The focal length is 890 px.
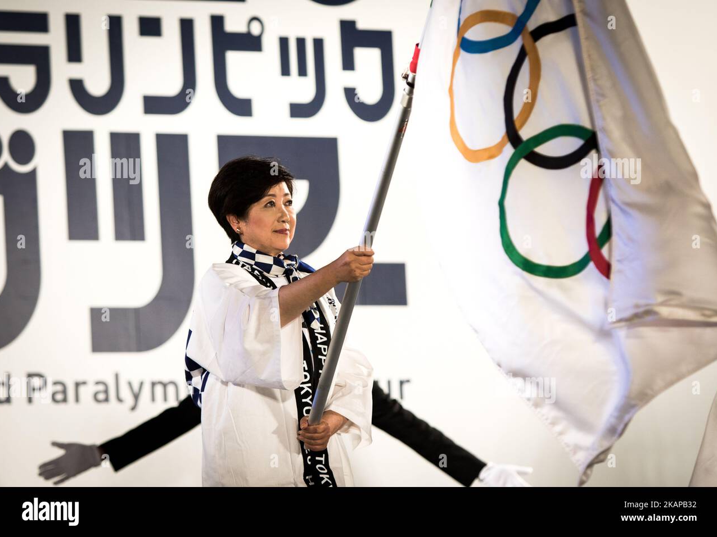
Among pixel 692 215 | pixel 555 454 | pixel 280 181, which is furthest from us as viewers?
pixel 555 454

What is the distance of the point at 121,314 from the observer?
2.60 metres

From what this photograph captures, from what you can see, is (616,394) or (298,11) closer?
(616,394)

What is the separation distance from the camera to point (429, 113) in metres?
2.09

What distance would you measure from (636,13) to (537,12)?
1113 millimetres

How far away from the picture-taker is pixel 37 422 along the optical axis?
8.22 ft

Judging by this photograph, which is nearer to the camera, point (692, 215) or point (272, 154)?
point (692, 215)

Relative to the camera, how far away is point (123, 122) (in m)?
2.68

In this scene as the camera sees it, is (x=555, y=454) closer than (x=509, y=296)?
No

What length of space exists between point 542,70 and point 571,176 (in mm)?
257

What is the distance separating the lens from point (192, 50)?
2.75 meters

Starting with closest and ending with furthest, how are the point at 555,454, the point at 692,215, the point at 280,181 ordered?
the point at 692,215, the point at 280,181, the point at 555,454

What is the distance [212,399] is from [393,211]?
95 centimetres

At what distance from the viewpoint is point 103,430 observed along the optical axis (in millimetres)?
2534

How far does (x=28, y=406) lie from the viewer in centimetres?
251

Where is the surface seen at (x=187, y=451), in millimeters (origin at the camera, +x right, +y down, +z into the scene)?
(-493, 528, 2575)

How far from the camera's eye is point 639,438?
2.86 meters

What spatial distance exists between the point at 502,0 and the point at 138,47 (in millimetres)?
1193

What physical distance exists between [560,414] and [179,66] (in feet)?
5.13

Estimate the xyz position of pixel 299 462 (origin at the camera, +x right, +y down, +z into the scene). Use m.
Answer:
(-0.14, 0.46, 2.14)

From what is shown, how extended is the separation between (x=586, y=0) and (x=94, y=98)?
4.82ft

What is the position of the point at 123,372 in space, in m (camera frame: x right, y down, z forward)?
(-0.67, 0.30, 2.57)

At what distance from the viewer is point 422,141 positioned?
2098 mm
